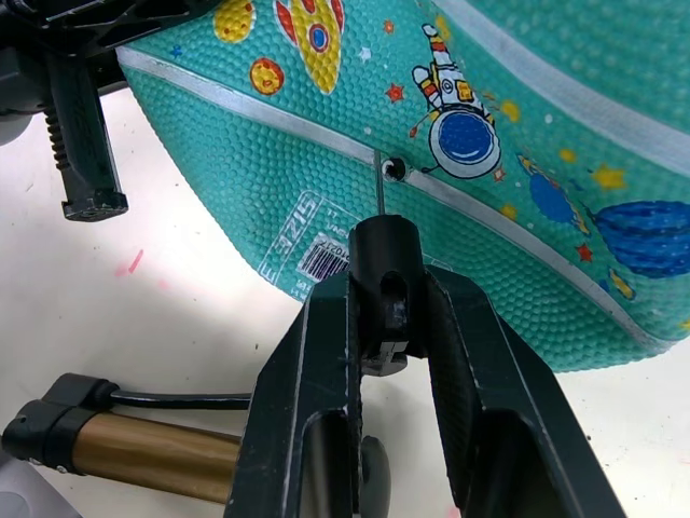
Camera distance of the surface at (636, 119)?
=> approx. 6.3 centimetres
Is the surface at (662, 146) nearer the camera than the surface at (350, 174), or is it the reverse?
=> the surface at (662, 146)
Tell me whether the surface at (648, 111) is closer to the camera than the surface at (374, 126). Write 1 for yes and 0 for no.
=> 1
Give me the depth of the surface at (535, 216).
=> approx. 10.7 centimetres
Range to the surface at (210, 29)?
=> approx. 12.0 centimetres
